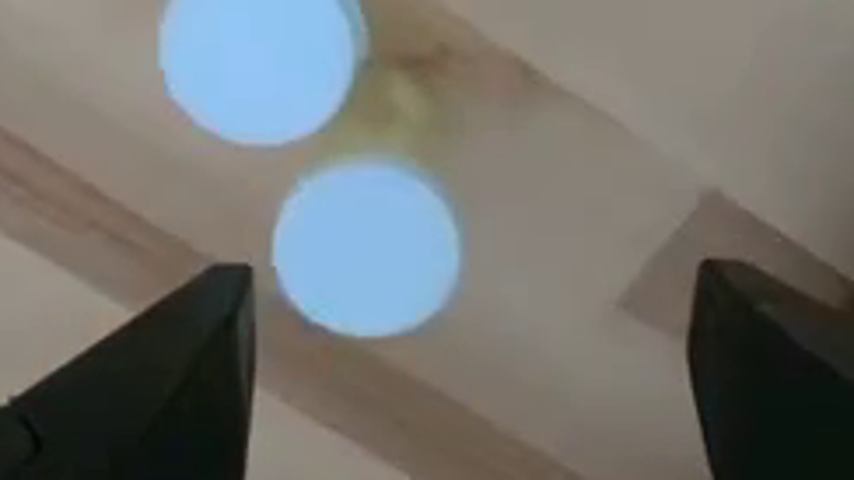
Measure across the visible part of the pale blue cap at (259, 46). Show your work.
Physical size ≈ 2.6 cm
Opposite edges: (168, 1), (349, 92)
Size in the image = √((349 - 168)² + (92 - 1)²) = 203 px
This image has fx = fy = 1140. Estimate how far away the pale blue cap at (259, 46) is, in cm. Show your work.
Distance = focal length × physical size / size in the image = 1140 × 2.6 / 203 = 14.6 cm
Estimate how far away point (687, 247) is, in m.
0.228
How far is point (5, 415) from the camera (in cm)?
7.4
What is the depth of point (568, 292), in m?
0.232
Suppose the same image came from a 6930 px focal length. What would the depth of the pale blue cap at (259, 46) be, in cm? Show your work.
Distance = focal length × physical size / size in the image = 6930 × 2.6 / 203 = 88.8 cm
